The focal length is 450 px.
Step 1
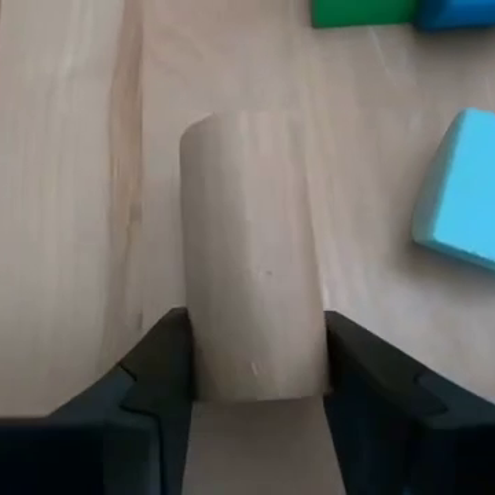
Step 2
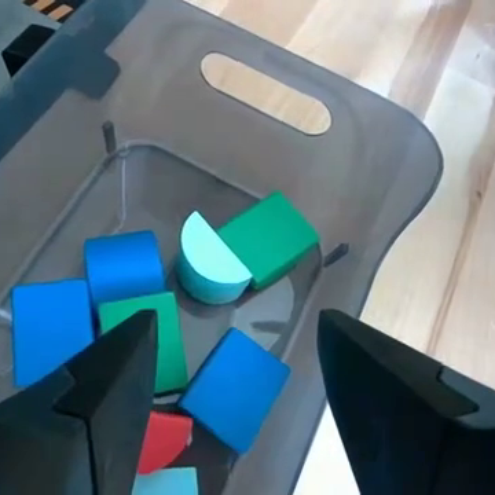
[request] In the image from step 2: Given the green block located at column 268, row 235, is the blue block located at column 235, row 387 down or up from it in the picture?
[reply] down
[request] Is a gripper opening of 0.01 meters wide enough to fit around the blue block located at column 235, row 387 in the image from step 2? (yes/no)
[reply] no
